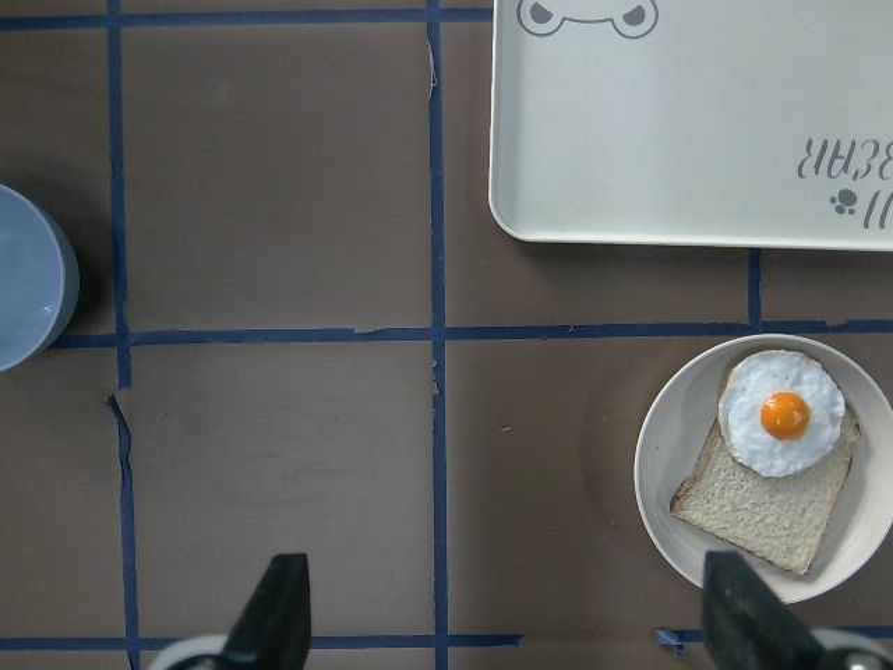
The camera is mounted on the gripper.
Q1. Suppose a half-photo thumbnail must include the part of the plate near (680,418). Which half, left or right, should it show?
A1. right

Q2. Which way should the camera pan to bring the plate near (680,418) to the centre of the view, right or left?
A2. right

